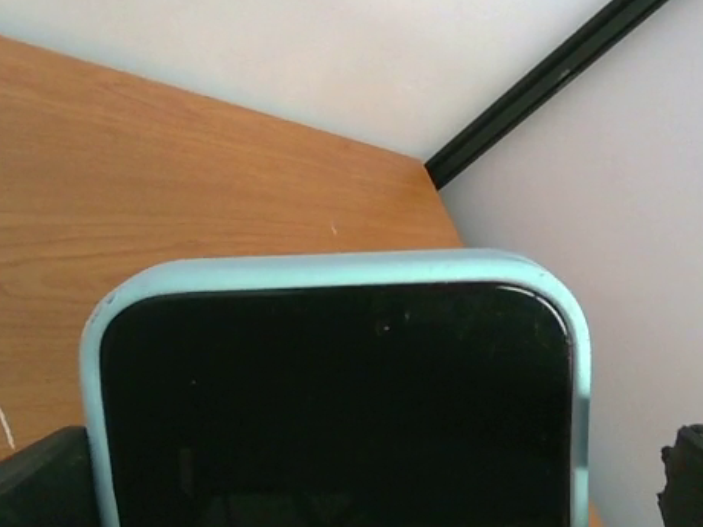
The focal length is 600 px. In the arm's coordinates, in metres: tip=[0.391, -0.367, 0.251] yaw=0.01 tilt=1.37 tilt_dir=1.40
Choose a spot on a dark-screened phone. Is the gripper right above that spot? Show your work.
Dark-screened phone: pixel (336, 443)
Going straight down, the gripper lands at: (384, 463)
Gap right in the image ~ -0.011 m
Gap up in the image ~ -0.001 m
Image right, in the arm's axes = (cos(yaw), sin(yaw)) = (cos(0.01), sin(0.01)) = (1.000, 0.010)
Image up, in the arm's axes = (-sin(yaw), cos(yaw)) = (-0.010, 1.000)
Move = gap right * image right + gap up * image up = -0.011 * (1.000, 0.010) + (-0.001) * (-0.010, 1.000) = (-0.011, -0.001) m
New position = tip + move = (0.391, -0.367) + (-0.011, -0.001) = (0.380, -0.368) m
Distance to move = sqrt((-0.011)**2 + (-0.001)**2) = 0.011 m
Lined up (within 0.02 m)? 0.011 < 0.02, so yes
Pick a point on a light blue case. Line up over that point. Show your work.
Light blue case: pixel (336, 271)
Going straight down, the gripper lands at: (384, 463)
Gap right in the image ~ -0.025 m
Gap up in the image ~ 0.013 m
Image right, in the arm's axes = (cos(yaw), sin(yaw)) = (cos(0.01), sin(0.01)) = (1.000, 0.010)
Image up, in the arm's axes = (-sin(yaw), cos(yaw)) = (-0.010, 1.000)
Move = gap right * image right + gap up * image up = -0.025 * (1.000, 0.010) + 0.013 * (-0.010, 1.000) = (-0.025, 0.013) m
New position = tip + move = (0.391, -0.367) + (-0.025, 0.013) = (0.366, -0.354) m
Distance to move = sqrt((-0.025)**2 + 0.013**2) = 0.028 m
Lined up before moving (within 0.02 m)? 0.028 >= 0.02, so no
